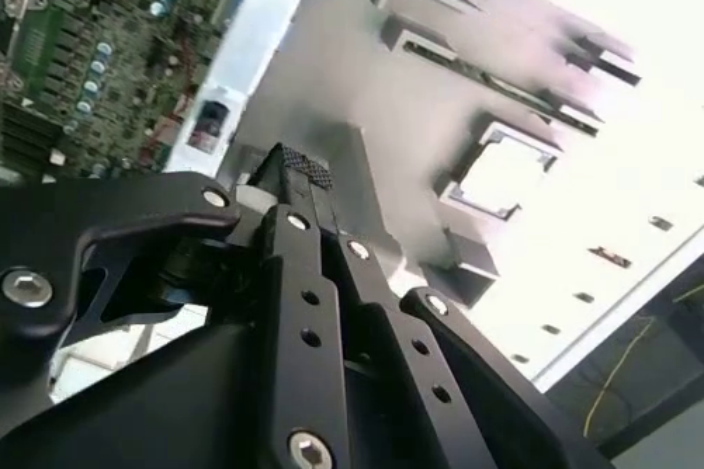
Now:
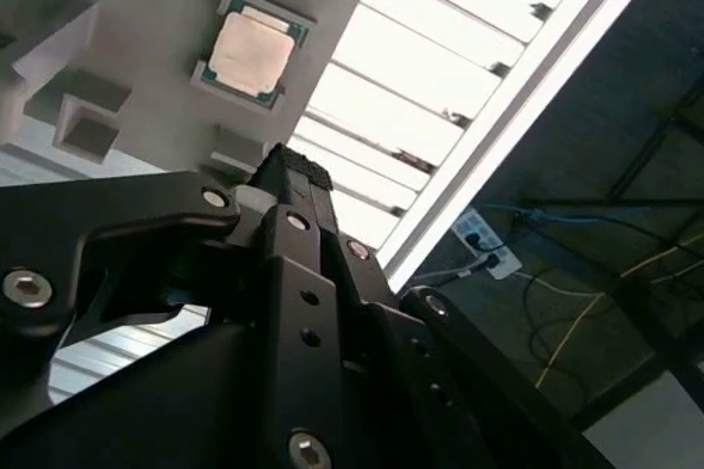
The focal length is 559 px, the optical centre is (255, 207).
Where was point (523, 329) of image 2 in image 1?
hidden
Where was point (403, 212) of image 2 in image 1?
[591, 299]
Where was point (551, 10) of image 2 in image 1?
out of view
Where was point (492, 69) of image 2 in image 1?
[698, 181]
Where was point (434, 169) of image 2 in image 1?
[629, 264]
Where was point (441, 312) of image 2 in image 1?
on the gripper
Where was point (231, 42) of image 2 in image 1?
[485, 167]
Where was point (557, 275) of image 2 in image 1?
hidden
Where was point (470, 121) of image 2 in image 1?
[670, 224]
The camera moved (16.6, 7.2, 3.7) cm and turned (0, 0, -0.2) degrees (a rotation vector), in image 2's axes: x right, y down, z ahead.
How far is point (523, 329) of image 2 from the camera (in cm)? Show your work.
Same point in image 1: hidden, so can't triangulate
Depth ≈ 155.0 cm
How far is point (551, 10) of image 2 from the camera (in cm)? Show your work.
Same point in image 1: out of view, so can't triangulate
Depth ≈ 33.2 cm
